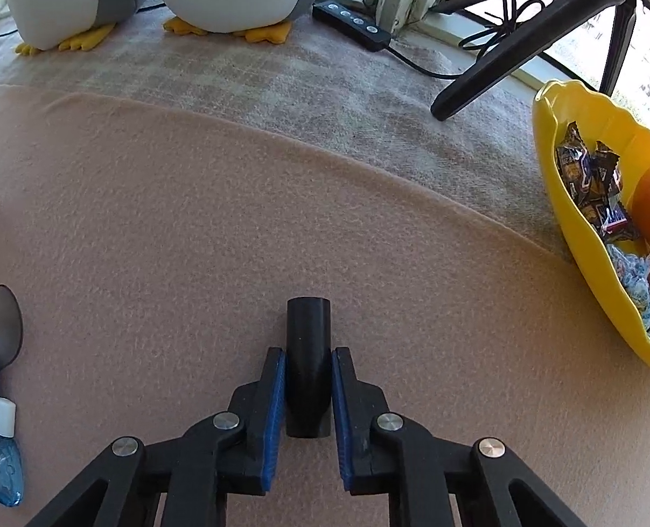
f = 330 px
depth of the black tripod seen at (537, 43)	12.7 centimeters
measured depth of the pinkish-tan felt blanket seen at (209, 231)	14.0 centimeters
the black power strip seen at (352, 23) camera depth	20.4 centimeters
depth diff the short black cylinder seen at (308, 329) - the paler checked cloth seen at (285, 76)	-6.7 centimeters
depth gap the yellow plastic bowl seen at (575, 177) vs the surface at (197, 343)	2.1 centimeters
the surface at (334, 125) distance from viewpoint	17.2 centimeters
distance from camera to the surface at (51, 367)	10.7 centimeters
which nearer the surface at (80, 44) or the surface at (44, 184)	The surface at (44, 184)
